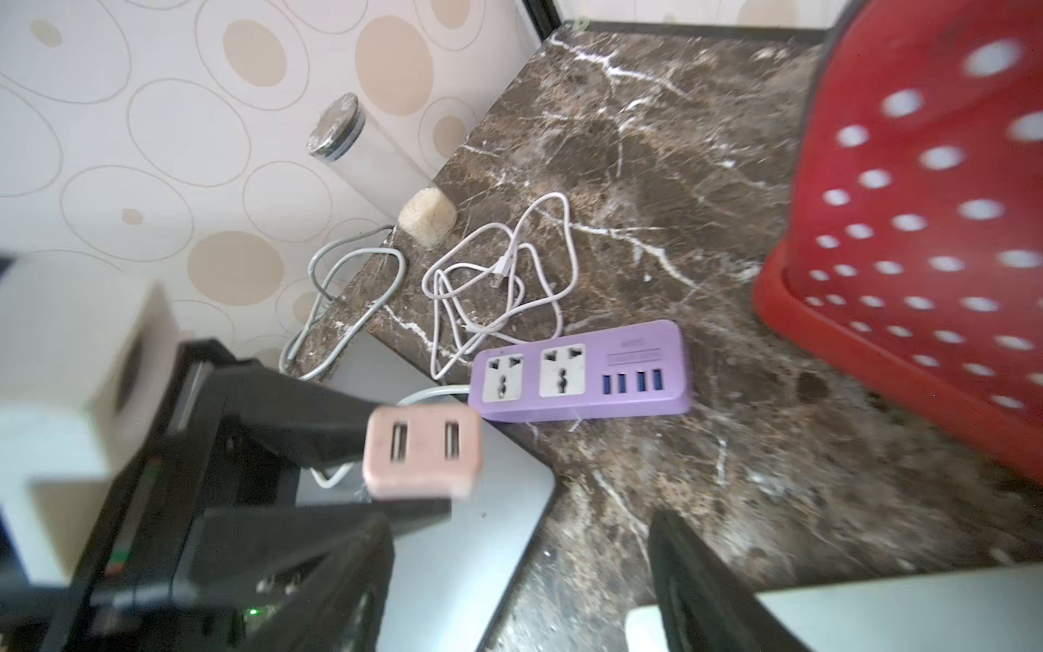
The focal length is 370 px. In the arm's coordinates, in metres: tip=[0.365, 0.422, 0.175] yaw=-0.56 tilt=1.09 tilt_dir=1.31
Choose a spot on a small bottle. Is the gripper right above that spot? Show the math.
Small bottle: at (349, 141)
Going straight down, the gripper lands at: (652, 550)
Error right in the image ≈ -0.192 m
Error up in the image ≈ 0.304 m
Image right, in the arm's axes = (cos(yaw), sin(yaw)) = (cos(-0.56), sin(-0.56)) = (0.847, -0.531)
Image up, in the arm's axes = (-sin(yaw), cos(yaw)) = (0.531, 0.847)
Move = error right × image right + error up × image up = -0.192 × (0.847, -0.531) + 0.304 × (0.531, 0.847) = (-0.001, 0.359) m
Goal = tip + move = (0.365, 0.422) + (-0.001, 0.359) = (0.364, 0.781) m
Distance to move = √((-0.001)² + 0.359²) = 0.359 m
Lined up (within 0.02 m)? 0.359 ≥ 0.02, so no
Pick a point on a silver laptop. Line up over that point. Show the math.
Silver laptop: at (458, 560)
Going straight down, the gripper lands at: (652, 550)
Error right in the image ≈ -0.132 m
Error up in the image ≈ -0.006 m
Image right, in the arm's axes = (cos(yaw), sin(yaw)) = (cos(-0.56), sin(-0.56)) = (0.847, -0.531)
Image up, in the arm's axes = (-sin(yaw), cos(yaw)) = (0.531, 0.847)
Move = error right × image right + error up × image up = -0.132 × (0.847, -0.531) + (-0.006) × (0.531, 0.847) = (-0.115, 0.065) m
Goal = tip + move = (0.365, 0.422) + (-0.115, 0.065) = (0.250, 0.487) m
Distance to move = √((-0.115)² + 0.065²) = 0.132 m
Already lined up (within 0.02 m)? 0.132 ≥ 0.02, so no
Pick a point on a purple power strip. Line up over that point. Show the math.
Purple power strip: at (617, 372)
Going straight down, the gripper lands at: (652, 550)
Error right in the image ≈ 0.001 m
Error up in the image ≈ 0.091 m
Image right, in the arm's axes = (cos(yaw), sin(yaw)) = (cos(-0.56), sin(-0.56)) = (0.847, -0.531)
Image up, in the arm's axes = (-sin(yaw), cos(yaw)) = (0.531, 0.847)
Move = error right × image right + error up × image up = 0.001 × (0.847, -0.531) + 0.091 × (0.531, 0.847) = (0.049, 0.077) m
Goal = tip + move = (0.365, 0.422) + (0.049, 0.077) = (0.414, 0.499) m
Distance to move = √(0.049² + 0.077²) = 0.091 m
Already lined up (within 0.02 m)? 0.091 ≥ 0.02, so no
